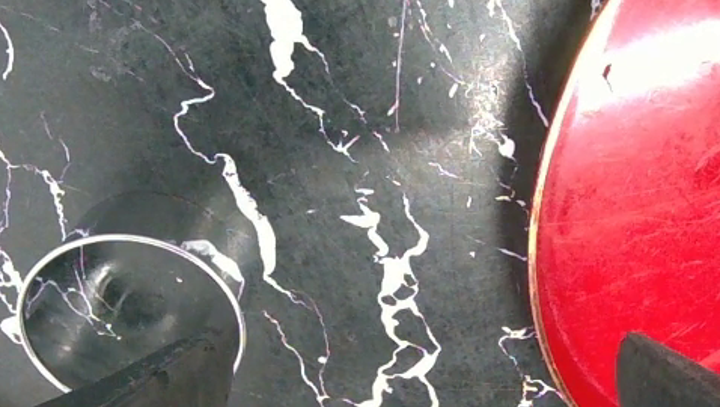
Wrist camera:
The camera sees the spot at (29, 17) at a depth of 8.2 inches.
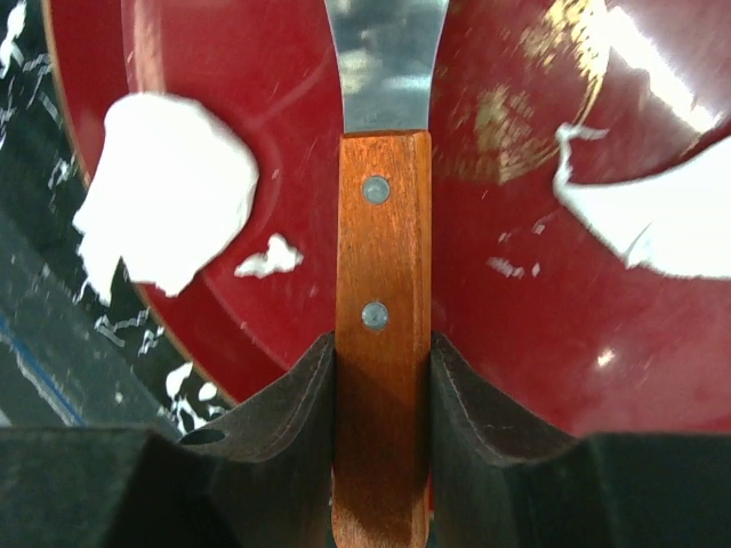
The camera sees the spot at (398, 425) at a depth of 4.6 inches.
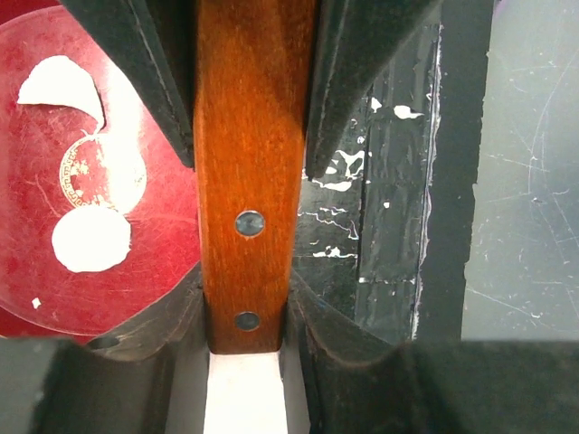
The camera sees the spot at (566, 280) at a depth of 17.9 inches.
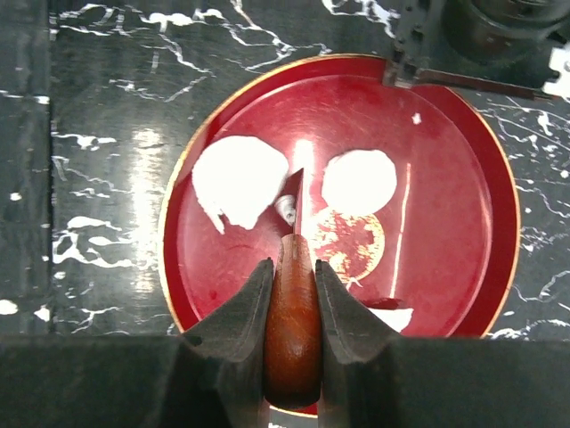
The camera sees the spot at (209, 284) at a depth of 13.0 inches.
